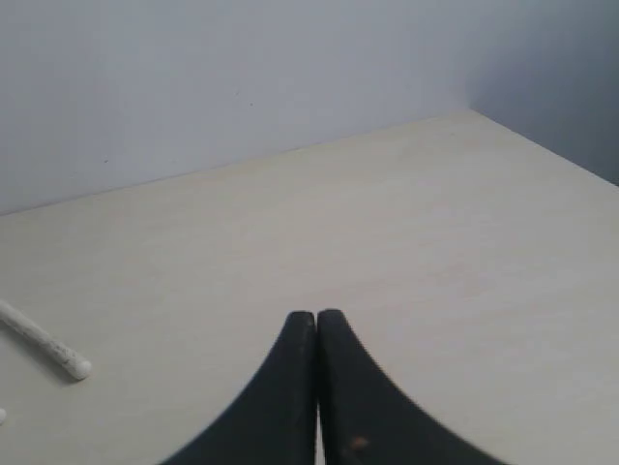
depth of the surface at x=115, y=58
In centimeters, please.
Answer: Approx. 60.2 cm.
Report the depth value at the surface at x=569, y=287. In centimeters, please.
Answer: Approx. 39.6 cm.
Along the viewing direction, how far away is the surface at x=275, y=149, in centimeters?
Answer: Approx. 70.8 cm.
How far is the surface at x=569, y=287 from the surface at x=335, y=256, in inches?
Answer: Approx. 8.0 in.
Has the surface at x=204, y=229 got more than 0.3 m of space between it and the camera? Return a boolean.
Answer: True
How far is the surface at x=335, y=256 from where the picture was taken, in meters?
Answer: Approx. 0.472 m.
